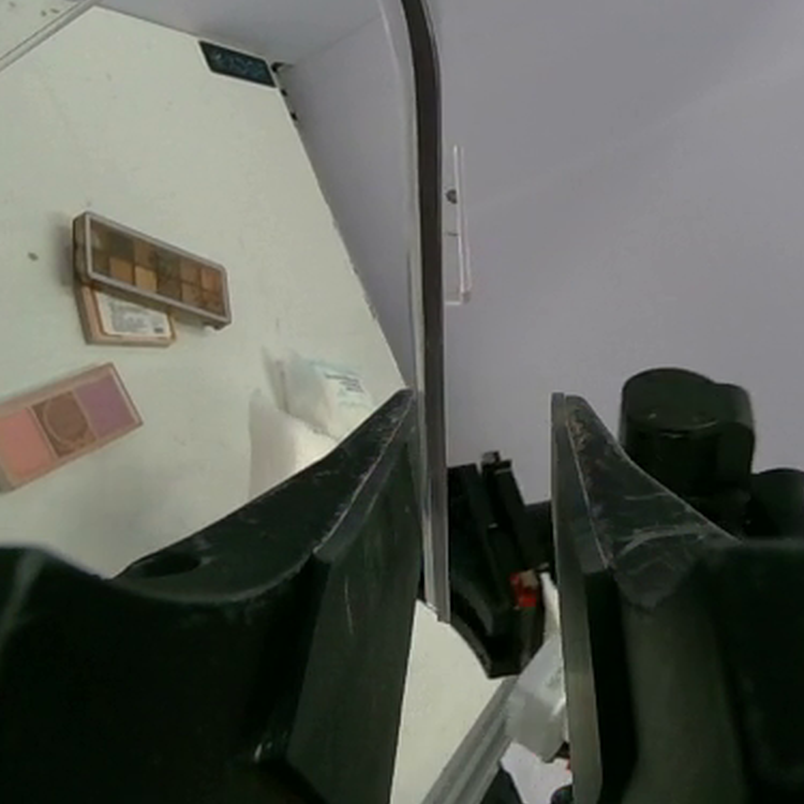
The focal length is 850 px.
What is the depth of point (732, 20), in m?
0.809
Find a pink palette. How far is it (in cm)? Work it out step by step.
Position in the image: (52, 425)
Endpoints: (37, 390), (71, 460)
Span in pixels = sqrt((71 - 37)^2 + (460 - 390)^2) = 78 px
Physical span ≈ 4.6 cm
Distance from the camera = focal length * physical span / span in pixels = 850 * 4.6 / 78 = 50.1 cm
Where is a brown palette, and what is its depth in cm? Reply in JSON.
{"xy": [123, 262], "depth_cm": 57.8}
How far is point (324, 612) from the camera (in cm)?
7.1
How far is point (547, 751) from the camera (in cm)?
37.6
